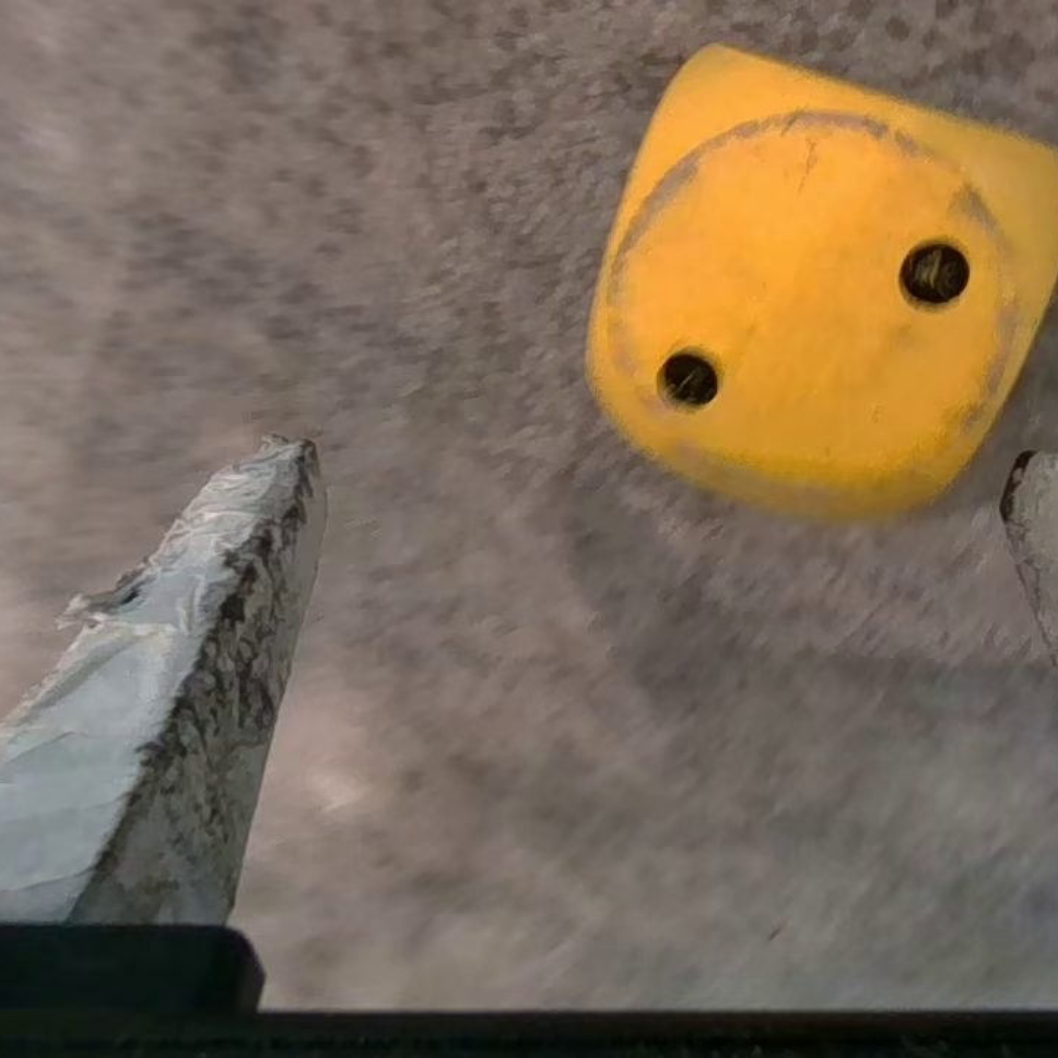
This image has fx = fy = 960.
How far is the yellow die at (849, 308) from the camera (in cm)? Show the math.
True span ≈ 5.1 cm
Opposite edges: (610, 235), (1023, 362)
Apparent span = √((1023 - 610)² + (362 - 235)²) = 432 px
Depth = focal length · true span / apparent span = 960 · 5.1 / 432 = 11.3 cm
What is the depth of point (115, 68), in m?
0.172
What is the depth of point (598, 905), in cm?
22.2
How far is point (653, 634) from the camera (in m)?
0.189
